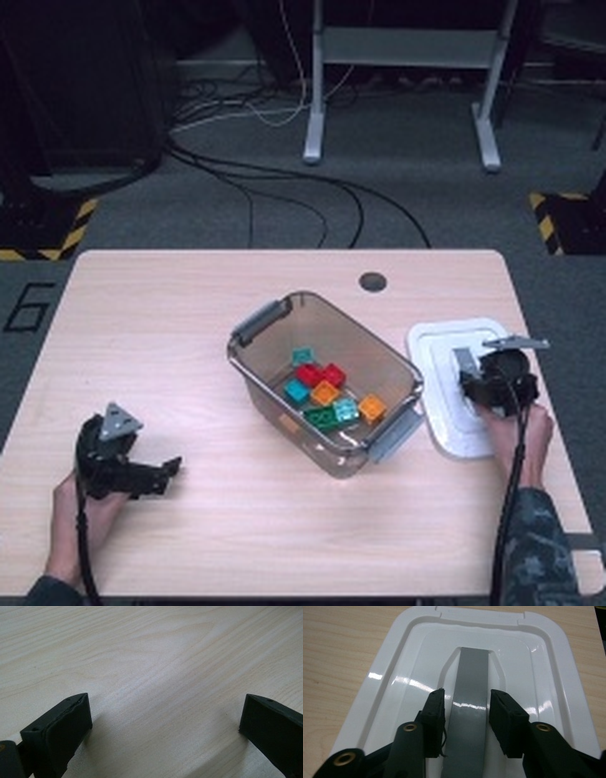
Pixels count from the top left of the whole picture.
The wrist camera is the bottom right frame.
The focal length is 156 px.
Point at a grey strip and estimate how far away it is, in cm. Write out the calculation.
Pixel: (469, 688)
Edges: (451, 712), (486, 716)
Apparent size = √((486 − 451)² + (716 − 712)²) = 35 px
True size ≈ 2.1 cm
Depth = focal length × true size ÷ apparent size = 156 × 2.1 ÷ 35 = 9.4 cm
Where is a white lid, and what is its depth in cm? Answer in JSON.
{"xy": [391, 684], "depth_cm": 12.7}
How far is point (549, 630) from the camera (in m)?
0.146
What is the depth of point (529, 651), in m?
0.138
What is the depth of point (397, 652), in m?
0.139
